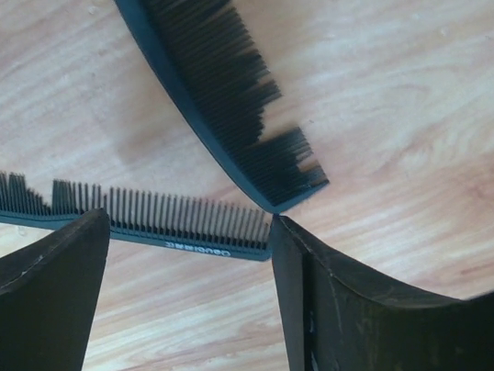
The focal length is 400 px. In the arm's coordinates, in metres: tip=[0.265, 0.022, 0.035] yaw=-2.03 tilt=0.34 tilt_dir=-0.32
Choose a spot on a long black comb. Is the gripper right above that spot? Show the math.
Long black comb: at (189, 32)
Where the gripper would land: (193, 183)
Offset right in the image ≈ 0.001 m
Offset up in the image ≈ 0.063 m
Image right, in the arm's axes = (cos(yaw), sin(yaw)) = (cos(-2.03), sin(-2.03)) = (-0.443, -0.896)
Image up, in the arm's axes = (-sin(yaw), cos(yaw)) = (0.896, -0.443)
Move = offset right · image right + offset up · image up = 0.001 · (-0.443, -0.896) + 0.063 · (0.896, -0.443) = (0.056, -0.029) m
Target = tip + move = (0.265, 0.022) + (0.056, -0.029) = (0.321, -0.007) m
Distance to move = √(0.056² + (-0.029)²) = 0.063 m
Lined up (within 0.02 m)? 0.063 ≥ 0.02, so no
